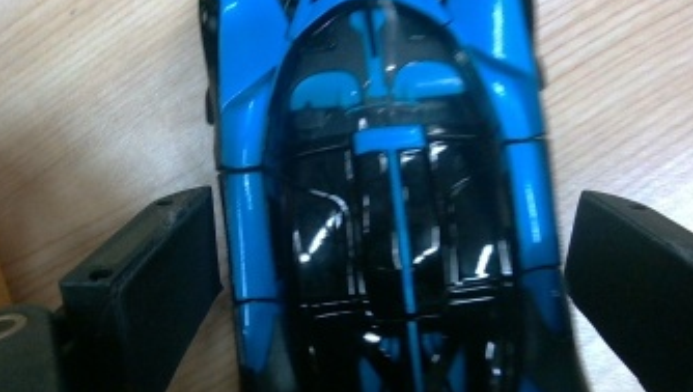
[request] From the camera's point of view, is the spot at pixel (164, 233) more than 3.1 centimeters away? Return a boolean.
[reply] true
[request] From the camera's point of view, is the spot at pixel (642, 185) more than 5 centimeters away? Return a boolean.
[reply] true
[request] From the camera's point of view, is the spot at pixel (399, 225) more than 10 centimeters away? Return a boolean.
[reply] false
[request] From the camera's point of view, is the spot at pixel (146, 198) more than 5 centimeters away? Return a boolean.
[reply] true
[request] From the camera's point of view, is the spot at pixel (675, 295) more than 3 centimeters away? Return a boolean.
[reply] true
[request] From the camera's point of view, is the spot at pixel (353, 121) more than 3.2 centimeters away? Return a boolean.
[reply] true
